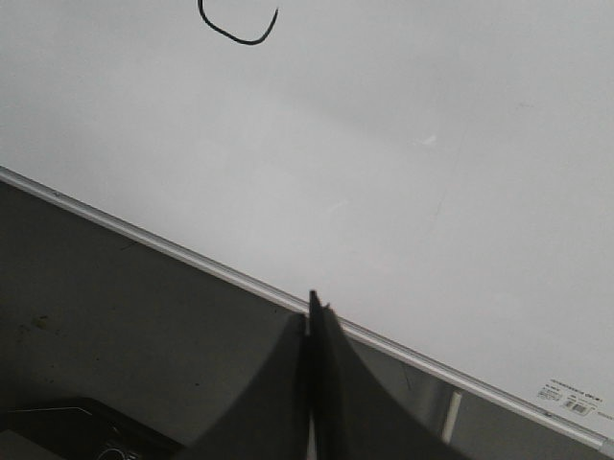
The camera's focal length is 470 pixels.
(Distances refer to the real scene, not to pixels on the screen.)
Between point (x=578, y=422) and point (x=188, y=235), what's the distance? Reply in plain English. Straight line: 40.6 cm.
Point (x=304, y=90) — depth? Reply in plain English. It's 36.4 cm away.
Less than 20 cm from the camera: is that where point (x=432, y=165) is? no
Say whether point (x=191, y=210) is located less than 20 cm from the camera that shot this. no
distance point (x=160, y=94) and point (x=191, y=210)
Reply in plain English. roughly 11.1 cm
